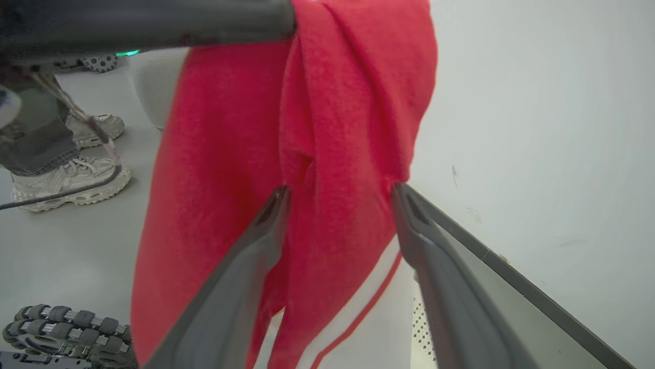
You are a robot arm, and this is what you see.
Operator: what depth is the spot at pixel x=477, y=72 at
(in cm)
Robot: 49 centimetres
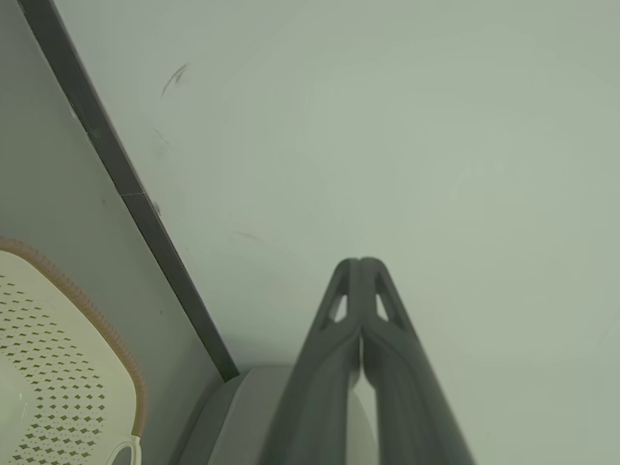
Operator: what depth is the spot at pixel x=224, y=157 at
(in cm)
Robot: 58 centimetres
